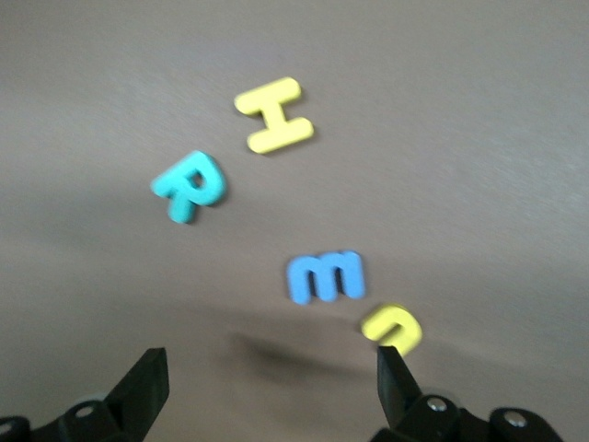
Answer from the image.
What is the projected distance from the fingertips to the blue letter at pixel (324,266) along the approach direction (millimeters)? A rough figure will do. Return JSON.
=> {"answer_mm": 19}
From the camera's perspective on the wrist, up or down to point at the small yellow foam letter at pixel (264,100)? Return JSON.
=> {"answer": "up"}
aligned with the blue letter at pixel (324,266) within 26 millimeters? Return JSON.
=> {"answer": false}
